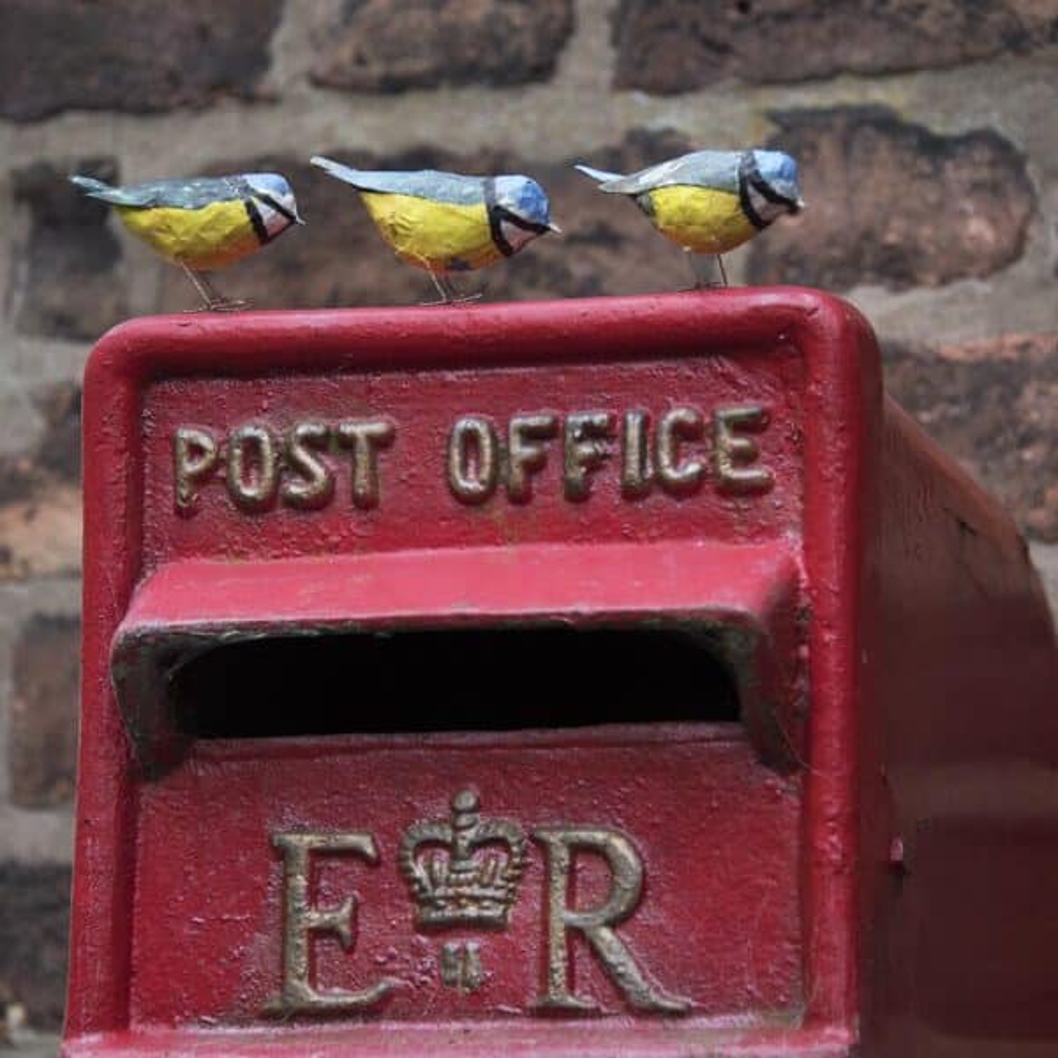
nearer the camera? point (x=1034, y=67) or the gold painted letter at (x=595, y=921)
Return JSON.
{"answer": "gold painted letter at (x=595, y=921)"}
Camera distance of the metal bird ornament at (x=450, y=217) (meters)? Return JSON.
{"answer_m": 1.29}
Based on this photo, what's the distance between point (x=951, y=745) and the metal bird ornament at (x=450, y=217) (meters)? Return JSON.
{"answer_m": 0.26}
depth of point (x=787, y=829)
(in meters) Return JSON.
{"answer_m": 1.24}
